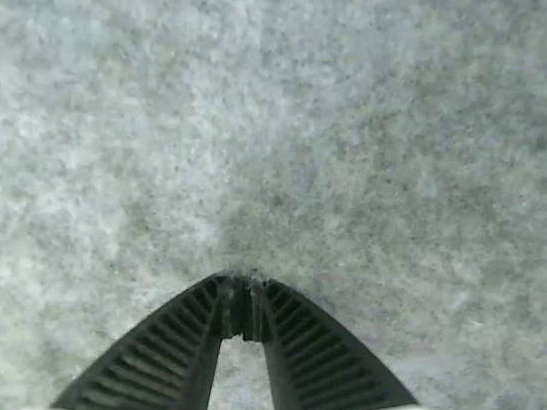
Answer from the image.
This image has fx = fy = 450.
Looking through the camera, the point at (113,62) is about 109 millimeters away.
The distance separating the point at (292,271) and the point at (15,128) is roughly 79 millimeters.
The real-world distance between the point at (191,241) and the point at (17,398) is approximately 70 millimeters.
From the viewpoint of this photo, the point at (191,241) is 121 millimeters away.
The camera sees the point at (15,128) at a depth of 111 millimeters.
